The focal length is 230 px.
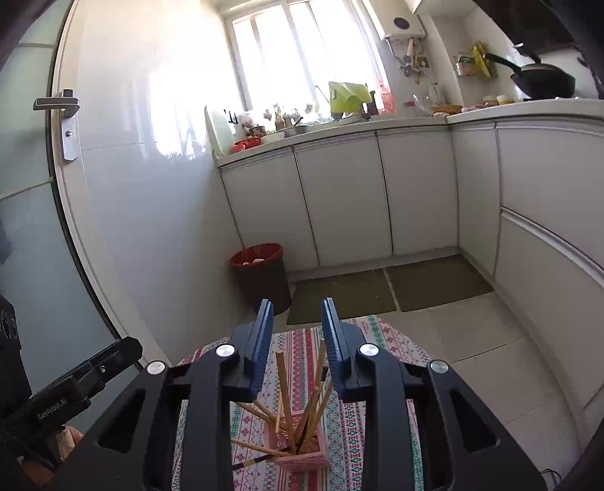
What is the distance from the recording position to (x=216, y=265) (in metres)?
0.983

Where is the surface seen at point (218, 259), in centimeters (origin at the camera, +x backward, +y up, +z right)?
(-100.6, -4.2, -35.6)

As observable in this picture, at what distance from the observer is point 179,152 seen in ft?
2.599

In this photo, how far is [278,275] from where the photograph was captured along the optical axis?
3.427 ft

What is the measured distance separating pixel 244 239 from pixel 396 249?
81.7cm

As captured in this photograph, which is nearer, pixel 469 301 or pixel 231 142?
pixel 469 301

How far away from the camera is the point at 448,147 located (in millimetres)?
883

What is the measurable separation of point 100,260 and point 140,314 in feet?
0.806

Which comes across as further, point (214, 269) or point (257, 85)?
point (257, 85)

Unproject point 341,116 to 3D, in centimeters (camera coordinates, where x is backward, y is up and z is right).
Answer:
(-141.7, 92.7, 30.4)

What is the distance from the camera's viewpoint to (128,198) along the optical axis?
0.537 metres

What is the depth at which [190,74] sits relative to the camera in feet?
2.751

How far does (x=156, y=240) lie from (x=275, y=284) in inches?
22.11

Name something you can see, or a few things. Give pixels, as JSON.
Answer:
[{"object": "holder", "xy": [302, 459]}]

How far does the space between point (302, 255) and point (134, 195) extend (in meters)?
0.872

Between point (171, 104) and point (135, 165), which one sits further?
point (171, 104)

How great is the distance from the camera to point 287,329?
0.977 metres

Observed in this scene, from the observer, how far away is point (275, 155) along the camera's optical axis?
1.045 m
